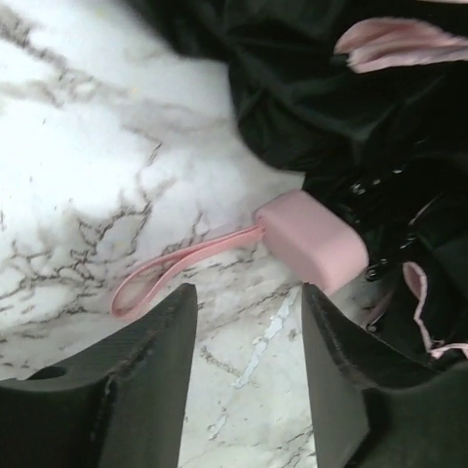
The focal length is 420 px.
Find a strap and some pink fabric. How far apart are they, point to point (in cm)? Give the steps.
Strap: pixel (157, 270), depth ≈ 18.6 cm
Pink fabric: pixel (384, 43), depth ≈ 13.3 cm
Offset in the image plane ≈ 11.5 cm
Depth offset = 18.6 - 13.3 = 5.3 cm
Straight-line distance = sqrt(offset in the image plane^2 + depth offset^2) = sqrt(11.5^2 + 5.3^2) = 12.7 cm
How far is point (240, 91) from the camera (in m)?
0.189
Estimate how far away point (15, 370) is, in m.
0.160
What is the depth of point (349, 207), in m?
0.193
